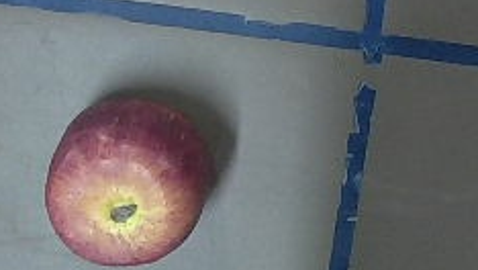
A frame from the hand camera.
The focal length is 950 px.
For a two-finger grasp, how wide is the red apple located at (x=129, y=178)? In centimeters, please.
The width across the red apple located at (x=129, y=178) works out to 6.9 cm.
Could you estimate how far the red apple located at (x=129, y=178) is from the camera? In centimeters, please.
The red apple located at (x=129, y=178) has a depth from the camera of 41.5 cm.
